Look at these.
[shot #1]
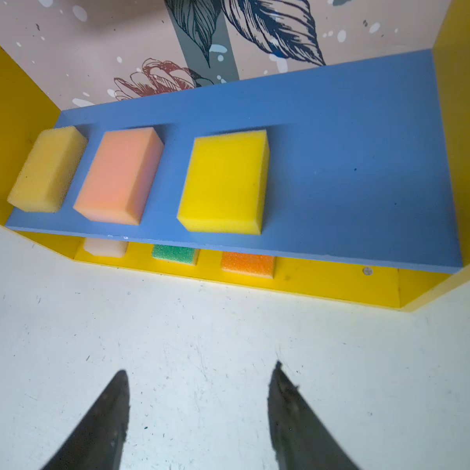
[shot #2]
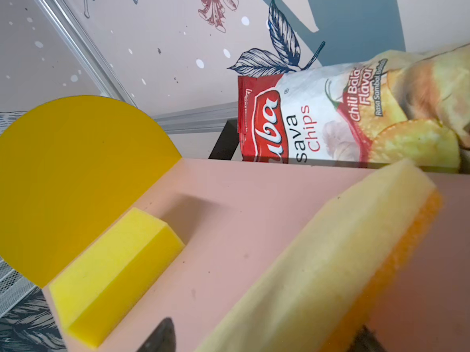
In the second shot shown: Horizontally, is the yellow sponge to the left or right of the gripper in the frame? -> Left.
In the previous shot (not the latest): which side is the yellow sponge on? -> Left.
